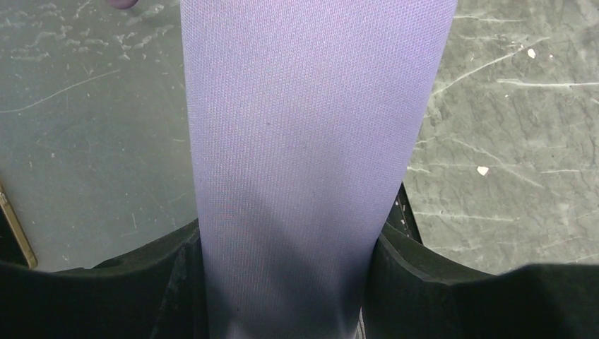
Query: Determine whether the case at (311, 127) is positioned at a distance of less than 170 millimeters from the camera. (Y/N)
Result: Y.
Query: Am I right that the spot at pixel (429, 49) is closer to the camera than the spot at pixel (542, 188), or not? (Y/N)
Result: Y.
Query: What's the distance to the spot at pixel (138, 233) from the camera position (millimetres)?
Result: 363
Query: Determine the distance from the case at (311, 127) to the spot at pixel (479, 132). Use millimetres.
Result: 260
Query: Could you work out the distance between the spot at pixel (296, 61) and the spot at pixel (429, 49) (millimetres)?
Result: 32
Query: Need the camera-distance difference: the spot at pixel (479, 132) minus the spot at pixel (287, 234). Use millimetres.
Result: 194
